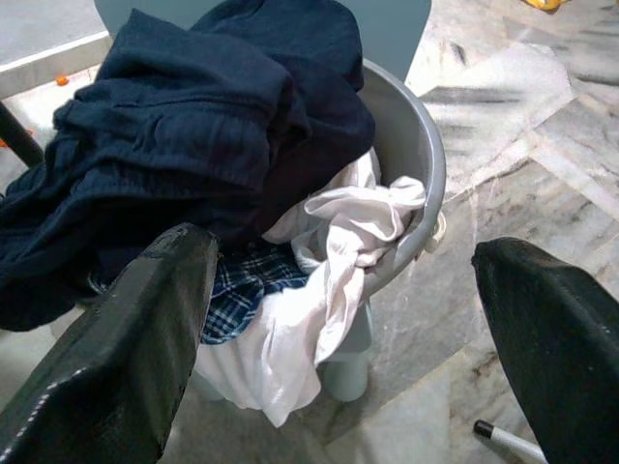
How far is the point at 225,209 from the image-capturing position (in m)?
0.238

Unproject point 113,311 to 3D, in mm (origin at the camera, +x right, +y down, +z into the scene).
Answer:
(-31, 13, 61)

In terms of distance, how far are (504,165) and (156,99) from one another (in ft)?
3.539

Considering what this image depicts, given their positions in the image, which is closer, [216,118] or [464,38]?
[216,118]

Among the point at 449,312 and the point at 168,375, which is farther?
the point at 449,312

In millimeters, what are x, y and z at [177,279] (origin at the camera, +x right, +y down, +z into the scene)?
(-25, 9, 73)

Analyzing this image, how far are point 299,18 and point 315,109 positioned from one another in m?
0.105

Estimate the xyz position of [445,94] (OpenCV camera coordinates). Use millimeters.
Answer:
(432, -441, 1241)

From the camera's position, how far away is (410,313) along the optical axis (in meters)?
0.866

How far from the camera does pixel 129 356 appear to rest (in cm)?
5.8

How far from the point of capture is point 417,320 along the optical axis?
2.811ft

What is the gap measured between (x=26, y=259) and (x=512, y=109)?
132.5 centimetres

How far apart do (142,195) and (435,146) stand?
0.835 feet

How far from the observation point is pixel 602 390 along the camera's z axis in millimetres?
59

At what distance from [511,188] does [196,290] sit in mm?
1124

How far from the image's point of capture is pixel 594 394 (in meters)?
0.061

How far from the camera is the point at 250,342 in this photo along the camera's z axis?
26.0cm

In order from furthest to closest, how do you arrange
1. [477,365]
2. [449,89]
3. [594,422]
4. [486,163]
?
[449,89] → [486,163] → [477,365] → [594,422]

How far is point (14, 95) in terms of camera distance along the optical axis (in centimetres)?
122.4

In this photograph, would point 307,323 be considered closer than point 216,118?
No

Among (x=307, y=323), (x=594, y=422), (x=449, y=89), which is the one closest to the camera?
(x=594, y=422)

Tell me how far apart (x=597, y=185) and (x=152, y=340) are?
1284 mm

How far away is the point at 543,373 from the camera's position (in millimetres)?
74
